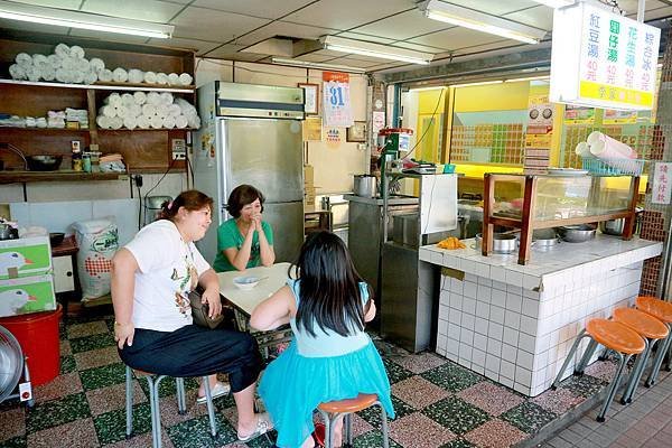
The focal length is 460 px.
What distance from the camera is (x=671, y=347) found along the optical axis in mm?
3568

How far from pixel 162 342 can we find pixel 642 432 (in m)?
2.80

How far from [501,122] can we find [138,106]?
14.4 ft

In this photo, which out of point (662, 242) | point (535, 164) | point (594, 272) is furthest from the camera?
point (535, 164)

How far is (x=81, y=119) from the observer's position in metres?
4.36

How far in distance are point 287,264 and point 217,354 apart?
107cm

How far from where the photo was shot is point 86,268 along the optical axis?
4.19 m

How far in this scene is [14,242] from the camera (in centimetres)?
270

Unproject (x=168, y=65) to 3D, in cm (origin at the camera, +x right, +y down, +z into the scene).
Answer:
(-179, -169, 490)

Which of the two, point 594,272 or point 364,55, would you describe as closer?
point 594,272

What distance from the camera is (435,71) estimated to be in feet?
17.6

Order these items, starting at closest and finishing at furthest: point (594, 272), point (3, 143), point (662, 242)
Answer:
point (594, 272) < point (662, 242) < point (3, 143)

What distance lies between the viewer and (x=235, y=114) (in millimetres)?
4566

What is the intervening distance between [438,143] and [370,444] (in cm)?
514

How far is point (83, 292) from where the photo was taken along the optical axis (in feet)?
14.0

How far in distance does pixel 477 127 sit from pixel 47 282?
5.40 m

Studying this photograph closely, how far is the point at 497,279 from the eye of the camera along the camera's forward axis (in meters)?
2.85

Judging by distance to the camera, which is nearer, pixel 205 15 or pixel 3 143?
pixel 205 15

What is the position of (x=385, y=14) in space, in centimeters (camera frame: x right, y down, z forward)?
(37, -156, 342)

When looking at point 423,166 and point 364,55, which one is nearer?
point 423,166

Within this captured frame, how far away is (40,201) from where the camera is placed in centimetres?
446

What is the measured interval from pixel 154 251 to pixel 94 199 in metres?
3.12

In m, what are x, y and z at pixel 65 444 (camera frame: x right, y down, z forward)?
(-1.41, 1.15, 2.39)
